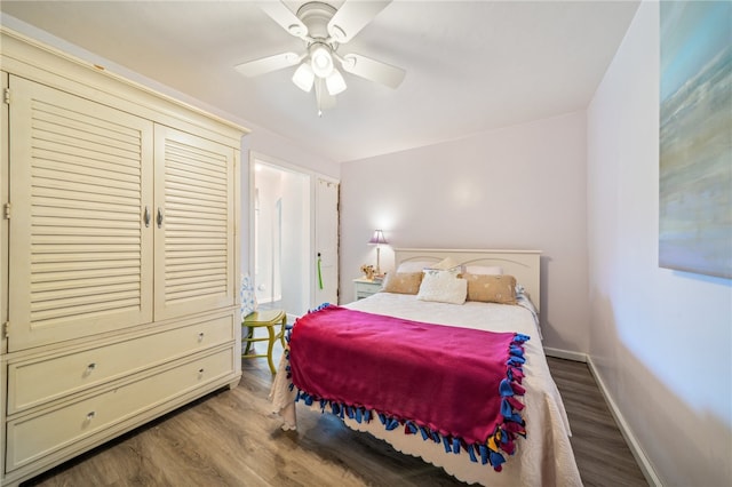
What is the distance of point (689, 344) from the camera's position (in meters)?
1.05

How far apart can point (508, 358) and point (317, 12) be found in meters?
2.04

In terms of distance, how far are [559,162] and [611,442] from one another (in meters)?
2.45

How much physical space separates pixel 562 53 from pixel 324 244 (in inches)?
129

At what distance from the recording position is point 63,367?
4.58ft

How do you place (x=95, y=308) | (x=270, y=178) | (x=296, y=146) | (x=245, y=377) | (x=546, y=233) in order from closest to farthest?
1. (x=95, y=308)
2. (x=245, y=377)
3. (x=546, y=233)
4. (x=296, y=146)
5. (x=270, y=178)

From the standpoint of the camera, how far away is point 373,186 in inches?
160

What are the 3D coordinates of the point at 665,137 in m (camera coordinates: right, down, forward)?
(1.28, -0.45, 1.14)

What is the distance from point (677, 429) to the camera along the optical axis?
3.65 feet

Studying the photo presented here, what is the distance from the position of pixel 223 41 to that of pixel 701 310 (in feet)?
9.11

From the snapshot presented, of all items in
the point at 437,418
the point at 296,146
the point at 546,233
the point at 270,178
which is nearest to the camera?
the point at 437,418

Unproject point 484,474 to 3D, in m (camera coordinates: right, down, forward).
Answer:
(0.54, 1.06, 1.21)

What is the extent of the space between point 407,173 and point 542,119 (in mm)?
1631

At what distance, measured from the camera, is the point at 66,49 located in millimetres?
1755

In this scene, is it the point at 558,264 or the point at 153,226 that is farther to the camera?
the point at 558,264

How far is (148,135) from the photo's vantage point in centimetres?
170

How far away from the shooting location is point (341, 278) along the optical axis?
171 inches

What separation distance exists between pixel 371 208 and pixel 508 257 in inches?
79.0

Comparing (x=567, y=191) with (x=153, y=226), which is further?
(x=567, y=191)

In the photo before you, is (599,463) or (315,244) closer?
(599,463)

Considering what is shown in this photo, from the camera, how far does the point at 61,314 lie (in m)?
1.39

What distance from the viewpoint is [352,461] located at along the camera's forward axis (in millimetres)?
1479

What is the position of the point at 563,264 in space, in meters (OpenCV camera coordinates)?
(2.09, 0.22, 2.80)
